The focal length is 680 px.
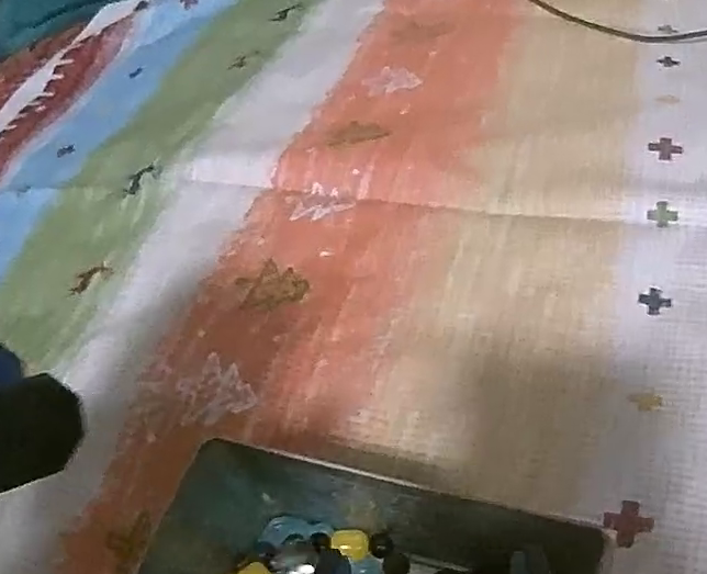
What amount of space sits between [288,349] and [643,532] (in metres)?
0.18

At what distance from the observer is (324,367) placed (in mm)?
313

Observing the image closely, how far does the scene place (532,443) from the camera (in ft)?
0.87

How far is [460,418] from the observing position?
11.04 inches

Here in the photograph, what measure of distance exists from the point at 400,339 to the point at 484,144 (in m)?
0.15

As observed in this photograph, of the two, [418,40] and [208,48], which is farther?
[208,48]

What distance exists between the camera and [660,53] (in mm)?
435

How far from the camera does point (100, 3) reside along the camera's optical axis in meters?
0.74

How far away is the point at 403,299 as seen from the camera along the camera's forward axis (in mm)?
332

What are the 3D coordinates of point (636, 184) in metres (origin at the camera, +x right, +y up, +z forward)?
(0.153, 0.061, 0.348)

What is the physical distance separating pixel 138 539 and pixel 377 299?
0.16m

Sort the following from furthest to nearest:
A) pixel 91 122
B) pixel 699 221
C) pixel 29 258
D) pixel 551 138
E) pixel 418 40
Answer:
pixel 91 122
pixel 418 40
pixel 29 258
pixel 551 138
pixel 699 221

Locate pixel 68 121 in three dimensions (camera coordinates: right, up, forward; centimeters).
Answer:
(-26.4, 16.1, 57.7)

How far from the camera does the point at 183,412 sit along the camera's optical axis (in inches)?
12.19

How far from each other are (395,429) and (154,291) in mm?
174

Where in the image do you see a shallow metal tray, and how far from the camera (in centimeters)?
[399,501], 20.9 centimeters

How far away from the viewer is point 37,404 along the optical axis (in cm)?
10.9

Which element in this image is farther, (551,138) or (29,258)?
(29,258)
